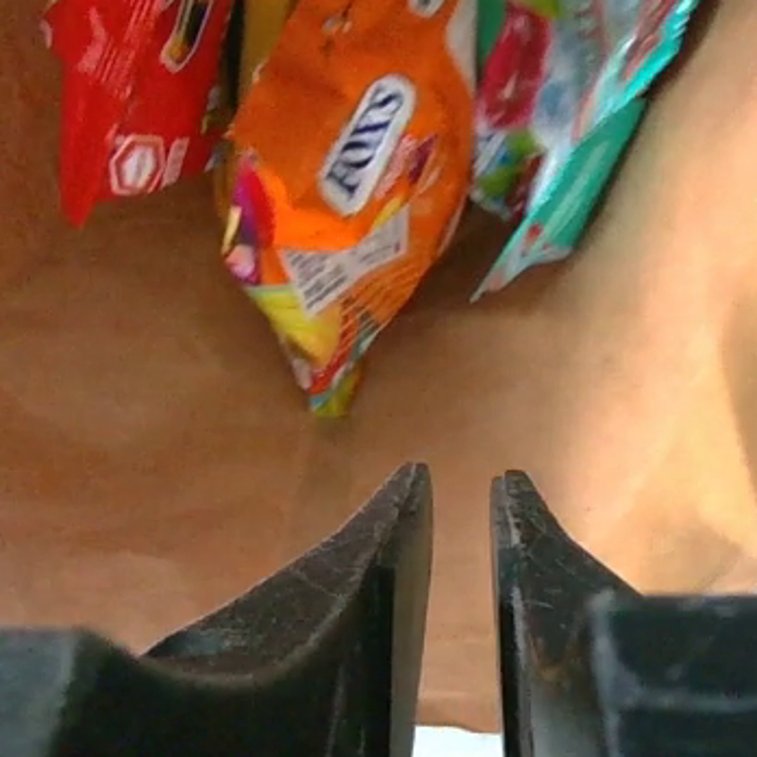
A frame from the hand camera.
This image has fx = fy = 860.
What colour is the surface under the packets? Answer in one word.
Brown
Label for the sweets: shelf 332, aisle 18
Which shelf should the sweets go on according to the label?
The sweets should go on shelf 332.
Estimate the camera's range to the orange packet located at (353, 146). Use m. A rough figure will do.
0.22 m
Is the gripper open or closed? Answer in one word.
Open
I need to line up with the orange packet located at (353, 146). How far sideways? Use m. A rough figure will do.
left: 0.03 m
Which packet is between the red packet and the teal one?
The orange Fox's packet is between them.
